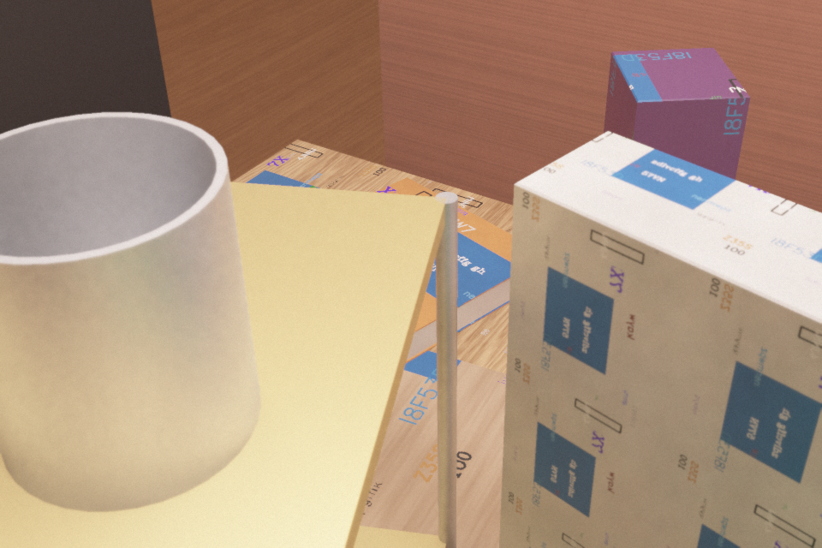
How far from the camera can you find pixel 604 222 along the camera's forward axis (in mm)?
331

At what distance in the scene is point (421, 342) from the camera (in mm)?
723

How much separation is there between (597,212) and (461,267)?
437 millimetres

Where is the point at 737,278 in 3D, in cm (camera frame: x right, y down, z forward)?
(9.7, 0.1, 30.4)

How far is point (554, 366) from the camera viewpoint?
1.247 ft

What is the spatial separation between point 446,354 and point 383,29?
0.661 m

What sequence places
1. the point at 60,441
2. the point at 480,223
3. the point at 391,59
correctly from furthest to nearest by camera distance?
the point at 391,59 → the point at 480,223 → the point at 60,441

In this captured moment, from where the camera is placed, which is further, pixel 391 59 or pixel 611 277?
pixel 391 59

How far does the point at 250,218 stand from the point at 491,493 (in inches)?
10.45

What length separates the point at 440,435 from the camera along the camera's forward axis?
52.7 centimetres

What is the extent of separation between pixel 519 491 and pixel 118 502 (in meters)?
0.187

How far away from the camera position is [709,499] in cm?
35.0

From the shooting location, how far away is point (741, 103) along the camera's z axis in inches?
23.69

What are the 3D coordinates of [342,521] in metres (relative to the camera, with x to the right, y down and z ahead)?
(-0.020, 0.073, 0.299)

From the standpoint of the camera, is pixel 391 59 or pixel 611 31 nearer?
pixel 611 31

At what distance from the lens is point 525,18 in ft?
3.214

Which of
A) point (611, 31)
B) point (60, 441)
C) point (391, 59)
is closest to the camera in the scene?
point (60, 441)

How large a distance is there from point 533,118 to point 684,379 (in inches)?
28.50

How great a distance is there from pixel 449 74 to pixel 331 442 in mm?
784

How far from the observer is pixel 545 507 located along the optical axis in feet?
1.387

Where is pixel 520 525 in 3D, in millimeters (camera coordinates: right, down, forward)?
(47, 109, 443)

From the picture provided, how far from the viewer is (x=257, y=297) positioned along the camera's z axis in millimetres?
391
